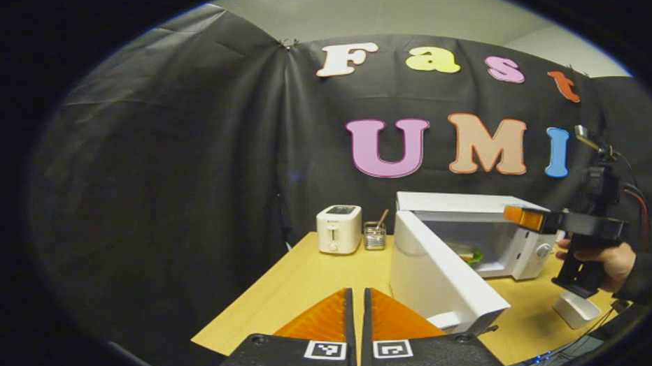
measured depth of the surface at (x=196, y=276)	59.9 cm
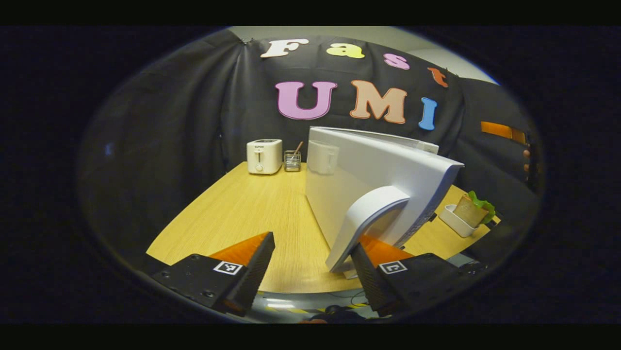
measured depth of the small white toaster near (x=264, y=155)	56.5 cm
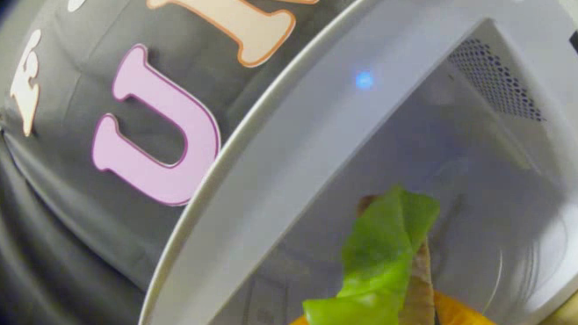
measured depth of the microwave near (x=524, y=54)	6.5 cm
